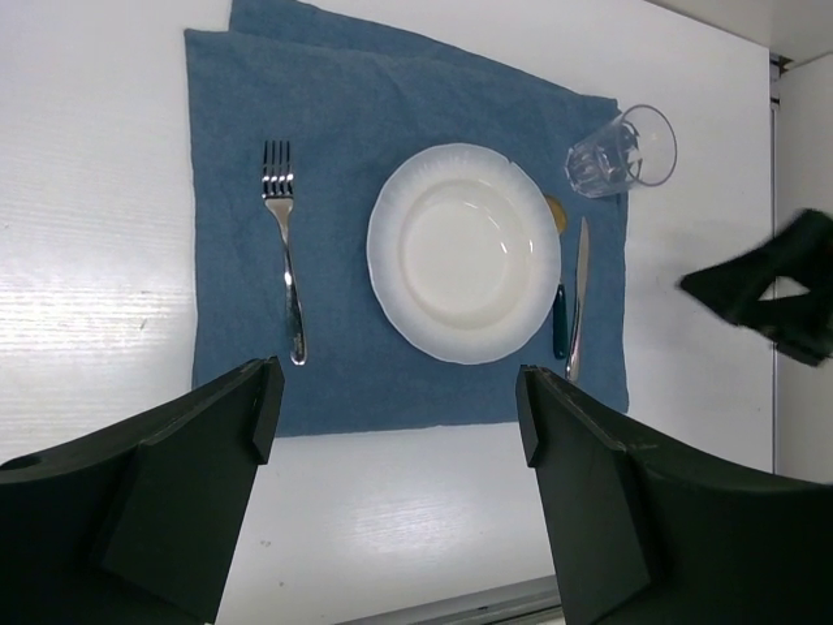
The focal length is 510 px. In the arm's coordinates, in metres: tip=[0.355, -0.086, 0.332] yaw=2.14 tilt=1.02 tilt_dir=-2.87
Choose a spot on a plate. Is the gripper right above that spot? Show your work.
Plate: pixel (464, 248)
Going straight down, the gripper lands at: (252, 359)
Offset right in the image ≈ 0.199 m
Offset up in the image ≈ 0.112 m
Image right, in the arm's axes = (cos(yaw), sin(yaw)) = (cos(2.14), sin(2.14)) = (-0.539, 0.842)
Image up, in the arm's axes = (-sin(yaw), cos(yaw)) = (-0.842, -0.539)
Move = offset right * image right + offset up * image up = 0.199 * (-0.539, 0.842) + 0.112 * (-0.842, -0.539) = (-0.202, 0.107) m
New position = tip + move = (0.355, -0.086) + (-0.202, 0.107) = (0.153, 0.021) m
Distance to move = sqrt((-0.202)^2 + 0.107^2) = 0.229 m
Lined up (within 0.02 m)? 0.229 >= 0.02, so no
